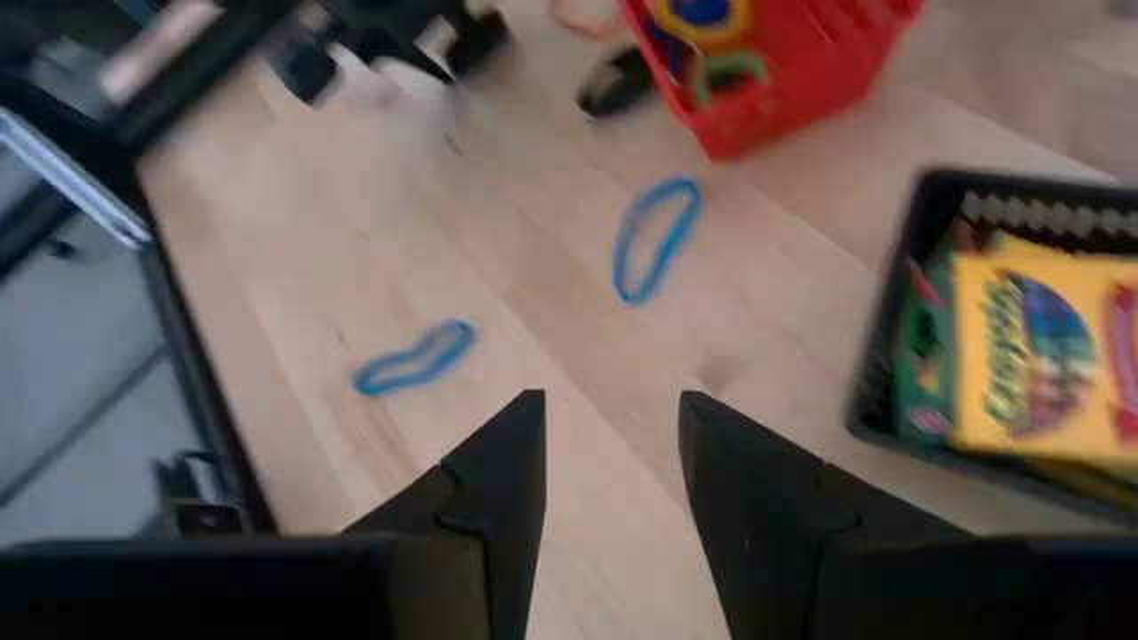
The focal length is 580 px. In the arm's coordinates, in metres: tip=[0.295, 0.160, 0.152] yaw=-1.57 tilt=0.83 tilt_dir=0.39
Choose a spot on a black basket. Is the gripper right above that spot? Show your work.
Black basket: pixel (1076, 216)
Spot straight below the gripper: (737, 497)
Error right in the picture: about 0.134 m
Error up in the picture: about 0.089 m
Picture right, in the arm's axes = (cos(yaw), sin(yaw)) = (cos(-1.57), sin(-1.57)) = (0.001, -1.000)
Picture up, in the arm's axes = (-sin(yaw), cos(yaw)) = (1.000, 0.001)
Move = error right * picture right + error up * picture up = 0.134 * (0.001, -1.000) + 0.089 * (1.000, 0.001) = (0.089, -0.134) m
Goal = tip + move = (0.295, 0.160) + (0.089, -0.134) = (0.384, 0.026) m
Length of the move = sqrt(0.089^2 + (-0.134)^2) = 0.161 m
Lined up (within 0.02 m)? 0.161 >= 0.02, so no
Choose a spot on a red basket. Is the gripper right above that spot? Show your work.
Red basket: pixel (824, 63)
Spot straight below the gripper: (737, 497)
Error right in the picture: about 0.064 m
Error up in the picture: about 0.182 m
Picture right, in the arm's axes = (cos(yaw), sin(yaw)) = (cos(-1.57), sin(-1.57)) = (0.001, -1.000)
Picture up, in the arm's axes = (-sin(yaw), cos(yaw)) = (1.000, 0.001)
Move = error right * picture right + error up * picture up = 0.064 * (0.001, -1.000) + 0.182 * (1.000, 0.001) = (0.182, -0.064) m
Goal = tip + move = (0.295, 0.160) + (0.182, -0.064) = (0.477, 0.096) m
Length of the move = sqrt(0.182^2 + (-0.064)^2) = 0.193 m
Lined up (within 0.02 m)? 0.193 >= 0.02, so no
